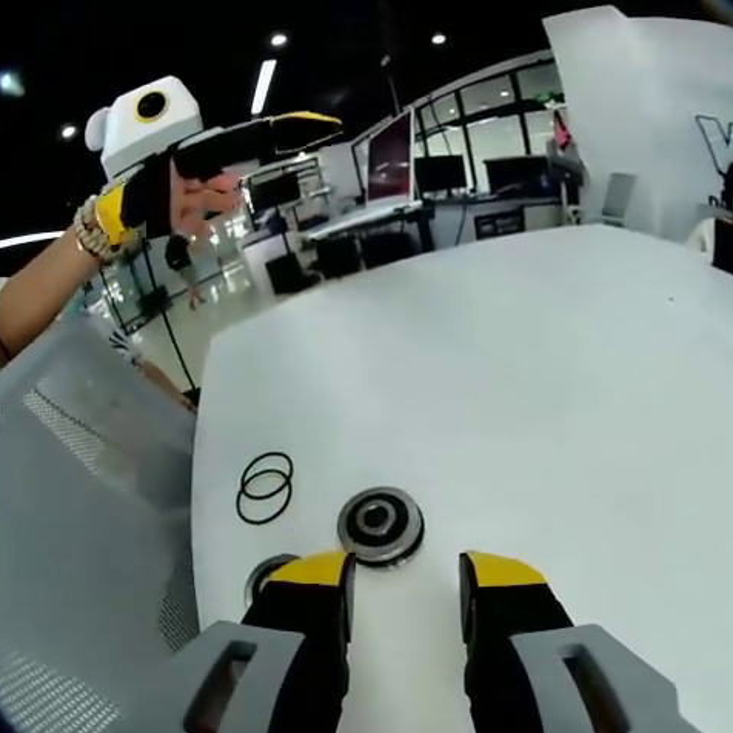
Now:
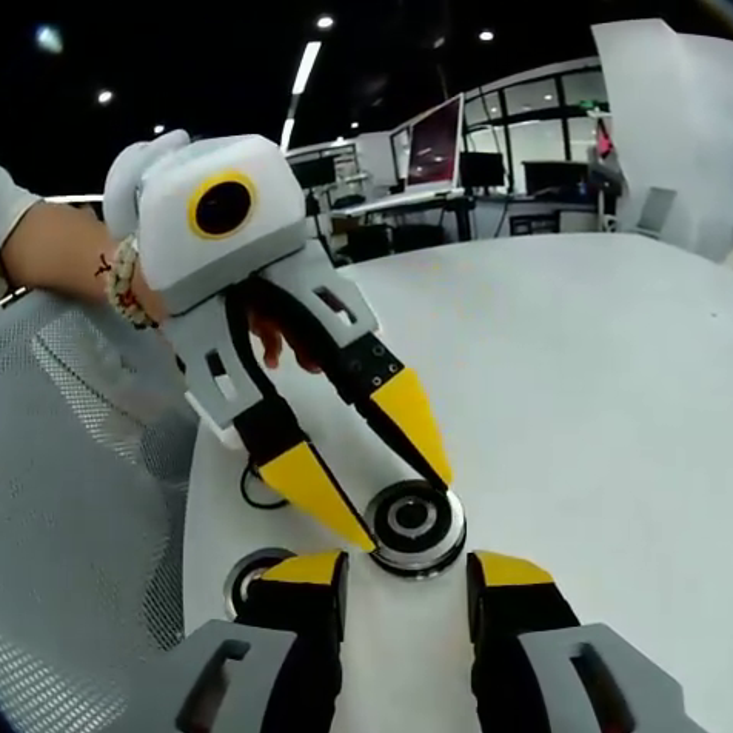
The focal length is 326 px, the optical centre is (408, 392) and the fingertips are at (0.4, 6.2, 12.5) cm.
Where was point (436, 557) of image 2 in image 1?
[400, 548]
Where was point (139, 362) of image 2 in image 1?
[127, 400]
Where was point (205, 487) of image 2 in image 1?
[205, 510]
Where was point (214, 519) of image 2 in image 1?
[216, 539]
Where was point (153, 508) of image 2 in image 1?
[156, 537]
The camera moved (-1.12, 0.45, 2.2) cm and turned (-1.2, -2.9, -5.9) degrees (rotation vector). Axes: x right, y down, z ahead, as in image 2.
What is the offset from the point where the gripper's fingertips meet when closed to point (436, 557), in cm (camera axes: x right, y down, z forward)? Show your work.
Same point in image 1: (400, 548)
Lens distortion: too large to triangulate
Depth ≈ 11.0 cm
Right of the camera ≈ 1.1 cm
Down from the camera ≈ 6.2 cm
Offset = (right, down, depth) - fingertips = (1.1, 6.2, 11.0) - (0.4, 6.2, 12.5) = (0.7, 0.0, -1.5) cm
Between the fingers? yes
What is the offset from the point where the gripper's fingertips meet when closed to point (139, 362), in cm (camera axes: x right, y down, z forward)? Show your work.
Same point in image 1: (127, 400)
Lens distortion: too large to triangulate
Depth ≈ 21.2 cm
Right of the camera ≈ -23.5 cm
Down from the camera ≈ -2.6 cm
Offset = (right, down, depth) - fingertips = (-23.5, -2.6, 21.2) - (0.4, 6.2, 12.5) = (-23.9, -8.8, 8.7) cm
Between the fingers? no
